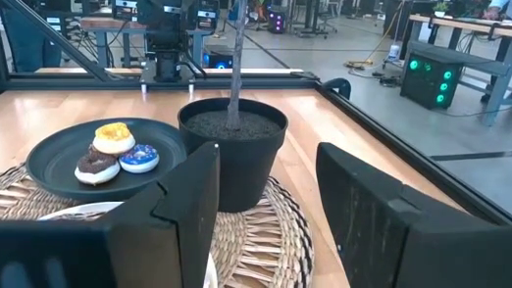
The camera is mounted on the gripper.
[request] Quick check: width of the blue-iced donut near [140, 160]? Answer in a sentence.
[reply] The span of the blue-iced donut near [140, 160] from edge to edge is 4.4 cm.
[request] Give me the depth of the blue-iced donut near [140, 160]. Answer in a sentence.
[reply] In this image, the depth of the blue-iced donut near [140, 160] is roughly 39.8 cm.
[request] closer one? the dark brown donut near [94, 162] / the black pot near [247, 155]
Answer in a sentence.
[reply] Comparing how far the dark brown donut near [94, 162] and the black pot near [247, 155] are from the camera, the nearer is the black pot.
